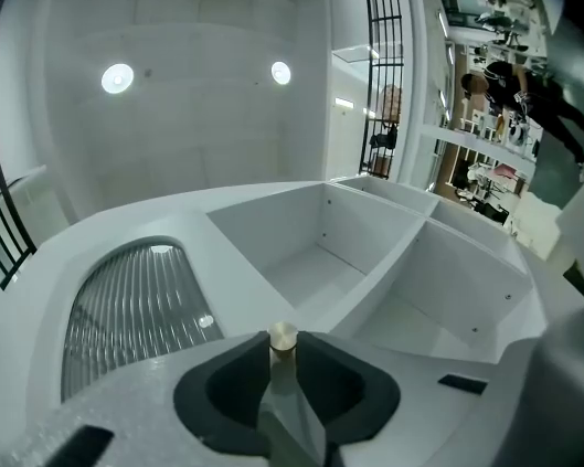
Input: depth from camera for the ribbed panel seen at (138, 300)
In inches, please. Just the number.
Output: 5.0
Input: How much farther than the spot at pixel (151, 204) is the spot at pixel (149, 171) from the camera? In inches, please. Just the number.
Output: 63.7
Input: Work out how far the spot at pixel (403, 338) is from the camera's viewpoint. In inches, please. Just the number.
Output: 12.7
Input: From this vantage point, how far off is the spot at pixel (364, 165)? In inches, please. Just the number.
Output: 160.5
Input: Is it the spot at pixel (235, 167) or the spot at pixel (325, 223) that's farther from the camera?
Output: spot at pixel (235, 167)
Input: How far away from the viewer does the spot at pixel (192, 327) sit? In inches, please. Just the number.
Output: 4.4
